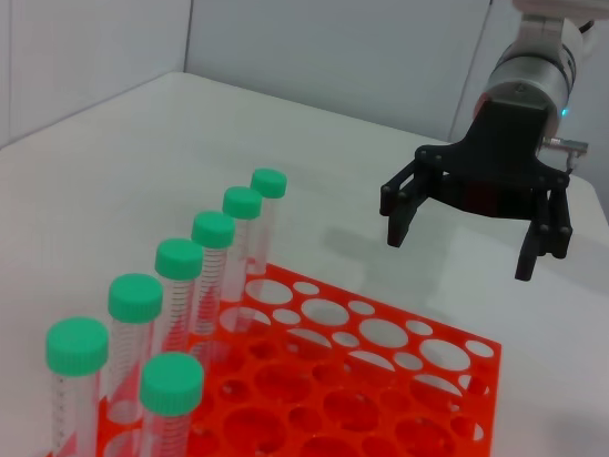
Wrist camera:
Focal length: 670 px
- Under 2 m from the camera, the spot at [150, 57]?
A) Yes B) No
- A) Yes
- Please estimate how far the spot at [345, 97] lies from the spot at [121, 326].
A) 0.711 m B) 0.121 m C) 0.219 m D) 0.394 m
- A) 0.711 m
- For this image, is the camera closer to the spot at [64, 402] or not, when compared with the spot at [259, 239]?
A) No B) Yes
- B) Yes
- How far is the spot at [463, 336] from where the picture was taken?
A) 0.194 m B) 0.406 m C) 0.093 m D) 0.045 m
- B) 0.406 m
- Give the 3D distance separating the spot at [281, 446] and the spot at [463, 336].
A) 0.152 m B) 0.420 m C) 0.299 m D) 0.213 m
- A) 0.152 m
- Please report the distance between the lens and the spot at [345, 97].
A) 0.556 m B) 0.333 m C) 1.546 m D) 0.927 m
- D) 0.927 m
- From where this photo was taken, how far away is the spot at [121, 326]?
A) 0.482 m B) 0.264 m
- B) 0.264 m
